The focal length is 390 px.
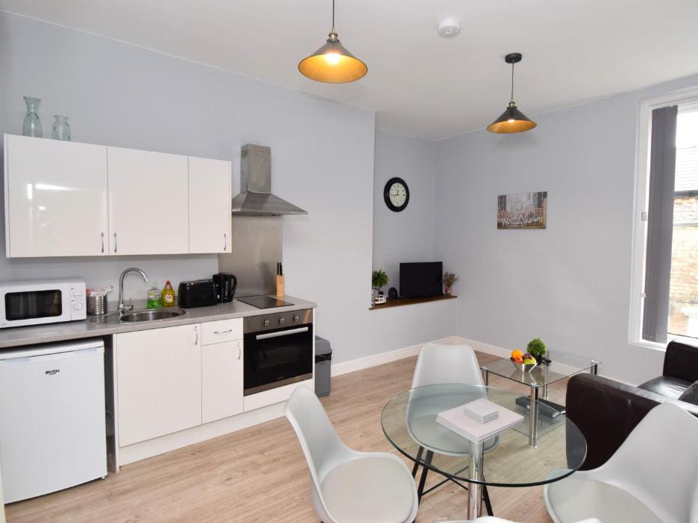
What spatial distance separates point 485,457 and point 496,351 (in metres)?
3.71

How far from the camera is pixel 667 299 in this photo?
3.63m

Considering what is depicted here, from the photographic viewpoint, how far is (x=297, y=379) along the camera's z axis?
3.41 m

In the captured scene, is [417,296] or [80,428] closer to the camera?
[80,428]

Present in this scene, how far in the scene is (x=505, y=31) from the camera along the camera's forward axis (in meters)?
2.69

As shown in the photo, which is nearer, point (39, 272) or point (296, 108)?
point (39, 272)

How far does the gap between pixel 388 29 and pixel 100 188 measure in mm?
2277

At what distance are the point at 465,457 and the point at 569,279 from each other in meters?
3.38

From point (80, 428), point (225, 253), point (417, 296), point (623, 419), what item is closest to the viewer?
point (623, 419)

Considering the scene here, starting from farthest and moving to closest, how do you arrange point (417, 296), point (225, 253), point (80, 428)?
point (417, 296)
point (225, 253)
point (80, 428)

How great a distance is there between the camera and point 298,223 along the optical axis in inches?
157

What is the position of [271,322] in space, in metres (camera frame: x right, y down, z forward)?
(-0.63, 0.51, 3.21)

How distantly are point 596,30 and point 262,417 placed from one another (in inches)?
153

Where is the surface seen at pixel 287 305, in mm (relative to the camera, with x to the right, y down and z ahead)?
(-519, 376, 3303)

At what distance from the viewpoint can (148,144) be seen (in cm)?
318

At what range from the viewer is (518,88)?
3717 mm

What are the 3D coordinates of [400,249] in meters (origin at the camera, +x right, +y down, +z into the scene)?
(0.74, -0.17, 5.54)

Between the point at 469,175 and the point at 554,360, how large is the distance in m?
2.89

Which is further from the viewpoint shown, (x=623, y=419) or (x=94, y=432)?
(x=94, y=432)

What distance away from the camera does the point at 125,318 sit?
116 inches

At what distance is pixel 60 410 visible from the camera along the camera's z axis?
233 centimetres

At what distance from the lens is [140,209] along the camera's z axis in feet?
9.39

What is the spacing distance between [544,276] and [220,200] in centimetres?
367
